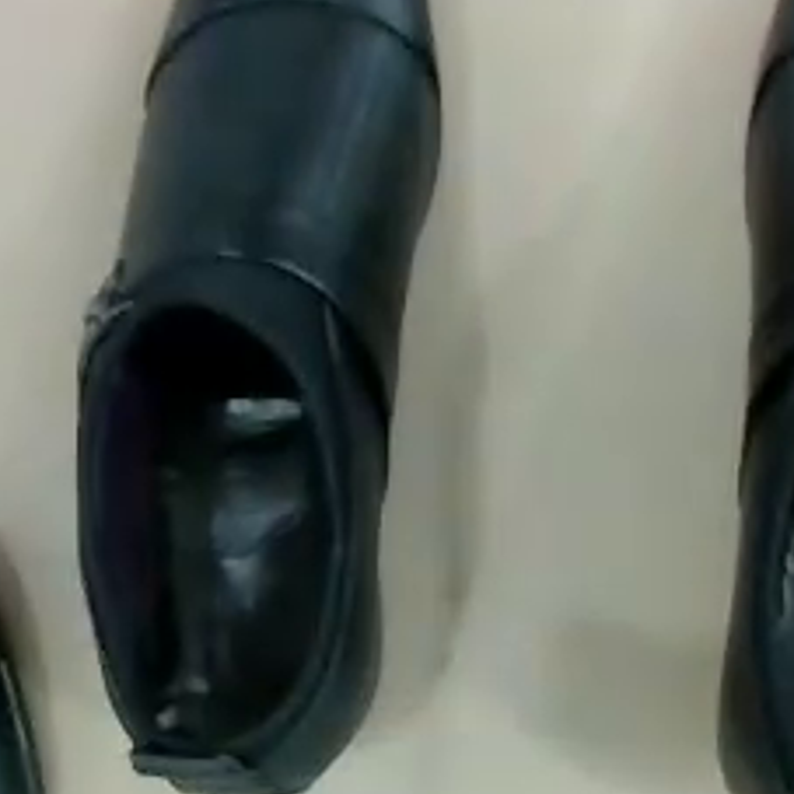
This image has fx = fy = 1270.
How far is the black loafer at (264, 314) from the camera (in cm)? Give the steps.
True size ≈ 7.2 cm
Endpoints: (98, 295), (397, 330)
Apparent size = √((397 - 98)² + (330 - 295)²) = 301 px
Depth = focal length · true size / apparent size = 1270 · 7.2 / 301 = 30.4 cm
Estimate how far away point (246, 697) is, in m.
0.307
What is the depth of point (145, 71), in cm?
36.8
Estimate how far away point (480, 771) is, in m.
0.364
